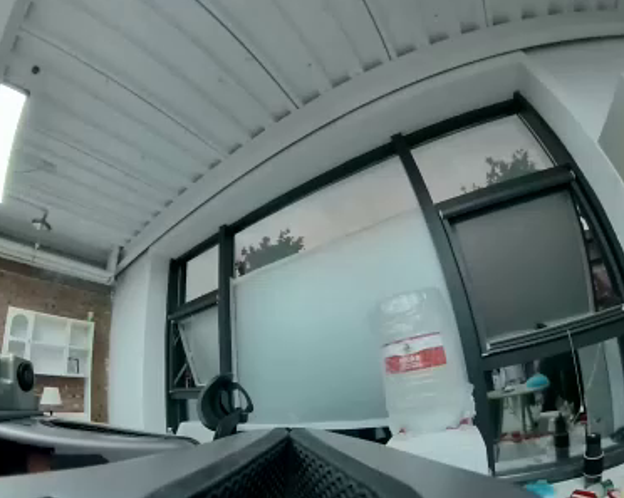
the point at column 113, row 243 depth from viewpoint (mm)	2771
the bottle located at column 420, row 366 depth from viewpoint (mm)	658
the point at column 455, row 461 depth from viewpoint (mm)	468
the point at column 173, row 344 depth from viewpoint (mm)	2327
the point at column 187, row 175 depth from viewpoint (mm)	2224
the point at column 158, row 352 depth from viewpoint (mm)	2190
